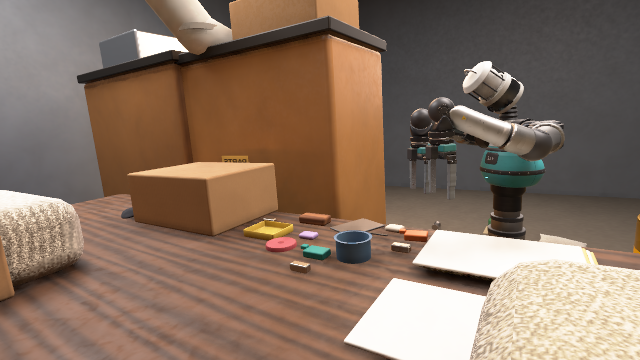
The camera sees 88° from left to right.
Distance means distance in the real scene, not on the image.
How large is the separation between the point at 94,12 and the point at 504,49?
4.974m

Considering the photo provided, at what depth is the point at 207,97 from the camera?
1871mm

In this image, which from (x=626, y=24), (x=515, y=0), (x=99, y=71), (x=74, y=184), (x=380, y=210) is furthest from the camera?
(x=515, y=0)

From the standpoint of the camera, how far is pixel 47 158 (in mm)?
3065

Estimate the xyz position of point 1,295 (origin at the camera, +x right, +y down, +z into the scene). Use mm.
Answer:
(-787, 285, 819)

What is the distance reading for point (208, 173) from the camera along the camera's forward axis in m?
1.275

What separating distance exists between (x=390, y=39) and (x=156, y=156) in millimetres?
4424

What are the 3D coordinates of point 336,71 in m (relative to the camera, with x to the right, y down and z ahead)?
(0.074, -0.485, 1.481)

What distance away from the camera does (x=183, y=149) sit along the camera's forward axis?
6.568 feet

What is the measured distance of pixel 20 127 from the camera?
9.494ft

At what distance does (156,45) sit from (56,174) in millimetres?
1782

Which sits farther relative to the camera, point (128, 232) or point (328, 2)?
point (328, 2)

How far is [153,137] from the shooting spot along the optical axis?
7.010ft

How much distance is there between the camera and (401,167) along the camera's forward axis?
18.550ft

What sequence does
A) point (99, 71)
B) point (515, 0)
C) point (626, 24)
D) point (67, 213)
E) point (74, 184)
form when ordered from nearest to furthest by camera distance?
1. point (67, 213)
2. point (99, 71)
3. point (74, 184)
4. point (626, 24)
5. point (515, 0)

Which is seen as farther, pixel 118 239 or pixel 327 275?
pixel 118 239

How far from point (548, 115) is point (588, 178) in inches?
38.01

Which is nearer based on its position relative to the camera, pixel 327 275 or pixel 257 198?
pixel 327 275

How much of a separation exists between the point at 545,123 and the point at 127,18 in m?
4.125

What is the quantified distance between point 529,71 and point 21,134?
226.63 inches

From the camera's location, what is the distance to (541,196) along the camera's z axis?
450.5cm

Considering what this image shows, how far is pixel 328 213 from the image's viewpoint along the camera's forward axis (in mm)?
1581

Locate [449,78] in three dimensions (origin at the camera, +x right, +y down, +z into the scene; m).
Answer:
(1.954, -1.532, 5.004)
